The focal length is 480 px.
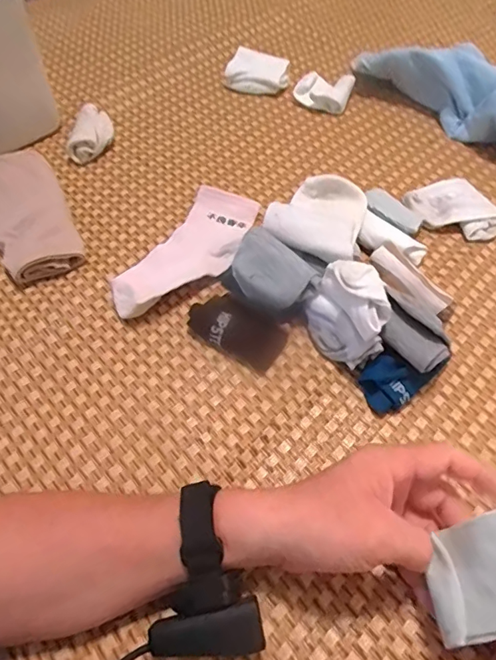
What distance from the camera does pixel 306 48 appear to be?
810 mm

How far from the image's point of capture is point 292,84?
2.420 feet

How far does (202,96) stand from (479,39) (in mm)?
504

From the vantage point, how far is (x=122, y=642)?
1.105 ft

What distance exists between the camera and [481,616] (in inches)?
11.61

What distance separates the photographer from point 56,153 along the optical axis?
0.644m

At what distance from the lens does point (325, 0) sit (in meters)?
0.898

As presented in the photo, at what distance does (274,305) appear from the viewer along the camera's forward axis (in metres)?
0.454

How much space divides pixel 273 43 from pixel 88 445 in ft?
2.442

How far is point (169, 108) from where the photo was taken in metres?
0.718

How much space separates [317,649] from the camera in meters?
0.326

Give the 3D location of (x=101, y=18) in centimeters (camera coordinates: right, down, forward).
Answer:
(-26.9, -57.3, 88.2)

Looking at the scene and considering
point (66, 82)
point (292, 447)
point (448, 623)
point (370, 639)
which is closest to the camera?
point (448, 623)

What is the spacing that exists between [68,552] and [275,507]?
137 millimetres

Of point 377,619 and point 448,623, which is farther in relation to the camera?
point 377,619

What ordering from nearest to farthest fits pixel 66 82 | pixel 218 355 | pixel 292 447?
pixel 292 447, pixel 218 355, pixel 66 82

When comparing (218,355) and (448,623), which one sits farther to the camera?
(218,355)

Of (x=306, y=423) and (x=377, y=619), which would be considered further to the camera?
(x=306, y=423)

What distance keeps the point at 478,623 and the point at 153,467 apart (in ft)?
0.835

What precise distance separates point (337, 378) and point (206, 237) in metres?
0.218

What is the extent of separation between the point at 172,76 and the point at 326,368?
22.52 inches

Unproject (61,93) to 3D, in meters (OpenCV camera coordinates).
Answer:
(-0.290, -0.368, 0.745)

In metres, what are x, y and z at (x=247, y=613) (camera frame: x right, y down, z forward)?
(0.000, 0.179, 0.302)
